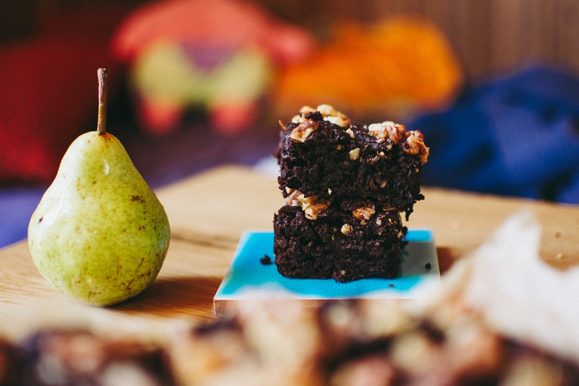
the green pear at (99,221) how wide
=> 0.065 m.
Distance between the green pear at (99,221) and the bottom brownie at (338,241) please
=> 0.117 m.
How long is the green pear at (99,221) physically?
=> 0.112 m.
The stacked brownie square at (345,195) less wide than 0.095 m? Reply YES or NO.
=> YES.
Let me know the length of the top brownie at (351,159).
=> 0.070 m.
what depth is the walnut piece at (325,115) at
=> 0.459 m.
